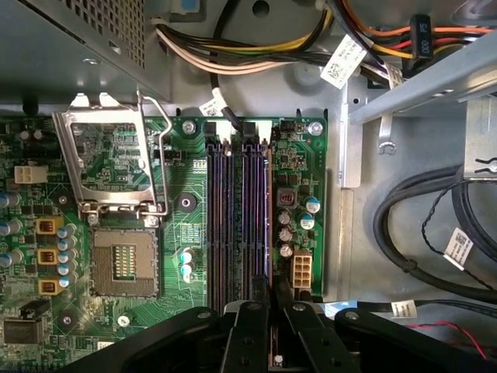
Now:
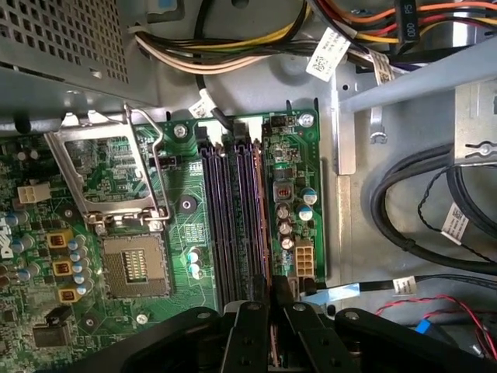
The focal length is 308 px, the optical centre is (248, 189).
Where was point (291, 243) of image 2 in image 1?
[290, 251]
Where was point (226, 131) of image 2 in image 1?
[234, 131]
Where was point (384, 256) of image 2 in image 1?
[383, 278]
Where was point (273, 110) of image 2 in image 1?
[283, 116]
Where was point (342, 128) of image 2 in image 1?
[350, 140]
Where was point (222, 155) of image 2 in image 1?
[228, 153]
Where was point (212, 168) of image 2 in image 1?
[217, 166]
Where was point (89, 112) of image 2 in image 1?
[101, 94]
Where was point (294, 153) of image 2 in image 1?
[300, 160]
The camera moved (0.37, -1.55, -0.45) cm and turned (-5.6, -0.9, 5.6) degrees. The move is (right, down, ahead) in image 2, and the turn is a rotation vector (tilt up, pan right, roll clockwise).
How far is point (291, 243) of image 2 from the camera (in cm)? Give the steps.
In image 1: (290, 251)
Lens distortion: small
Without the rotation = (290, 251) rotated by (5.6, 0.9, -5.6) degrees = (299, 216)
Parallax in y = 216 - 243 = -27 px
Pixels from centre = 216 - 189 = 27 px
Depth = (focal length * move down - pixels from centre * move ahead) / parallax = (308 * (-1.55) - 27 * (-0.45)) / (-27) = (-477.4 - (-12.15)) / (-27) = -465.25 / (-27) = 17.2 cm
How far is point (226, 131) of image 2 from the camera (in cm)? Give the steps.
In image 1: (234, 131)
Lens distortion: small
Without the rotation = (234, 131) rotated by (5.6, 0.9, -5.6) degrees = (231, 101)
Parallax in y = 101 - 131 = -30 px
Pixels from centre = 101 - 189 = -88 px
Depth = (focal length * move down - pixels from centre * move ahead) / parallax = (308 * (-1.55) - (-88) * (-0.45)) / (-30) = (-477.4 - 39.6) / (-30) = -517 / (-30) = 17.2 cm
